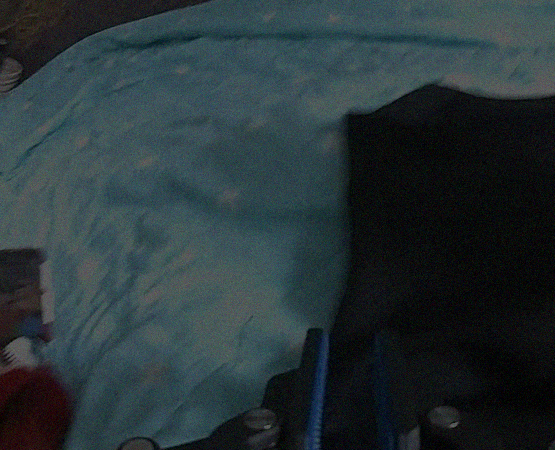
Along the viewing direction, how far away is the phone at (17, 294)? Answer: 15.9 in
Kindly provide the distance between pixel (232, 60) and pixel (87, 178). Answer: 12.8 in
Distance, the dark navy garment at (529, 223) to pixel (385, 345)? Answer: 6.4 in
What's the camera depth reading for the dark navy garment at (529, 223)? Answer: 8.0 in
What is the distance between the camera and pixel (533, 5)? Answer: 23.2 in
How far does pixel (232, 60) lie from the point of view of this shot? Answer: 25.9 in
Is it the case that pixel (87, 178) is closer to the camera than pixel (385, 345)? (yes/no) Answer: no
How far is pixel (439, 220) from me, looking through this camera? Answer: 8.9 in
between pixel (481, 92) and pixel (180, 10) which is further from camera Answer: pixel (180, 10)
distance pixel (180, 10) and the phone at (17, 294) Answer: 25.7 in
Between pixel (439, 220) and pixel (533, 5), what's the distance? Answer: 27.3 in
